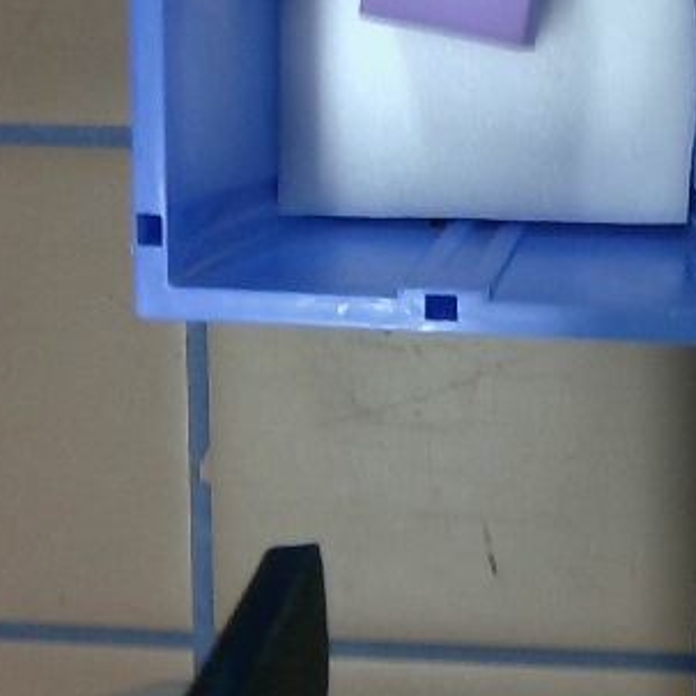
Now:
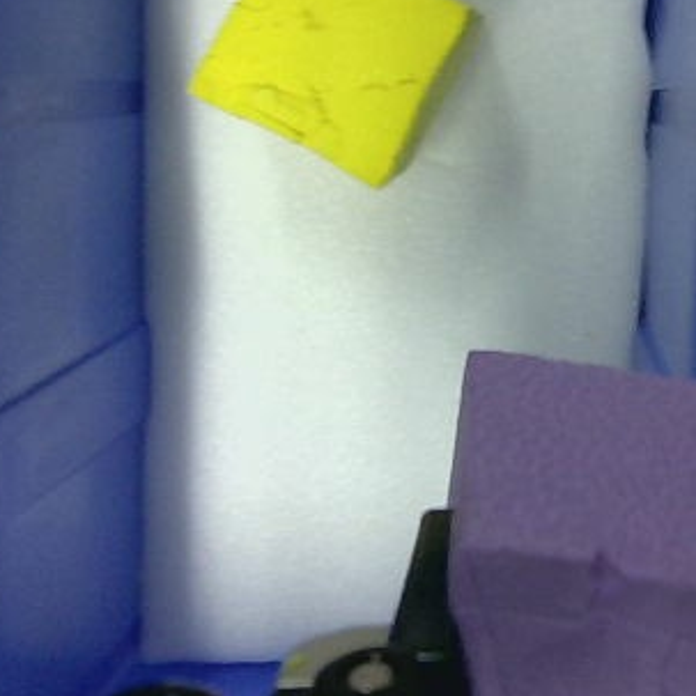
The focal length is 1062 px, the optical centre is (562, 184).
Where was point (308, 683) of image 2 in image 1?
on the gripper
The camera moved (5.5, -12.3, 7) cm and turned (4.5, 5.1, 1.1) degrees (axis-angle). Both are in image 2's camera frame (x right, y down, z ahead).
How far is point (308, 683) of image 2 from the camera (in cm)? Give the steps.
Same point in image 1: it moves with the camera, so can't triangulate
Depth ≈ 10.9 cm
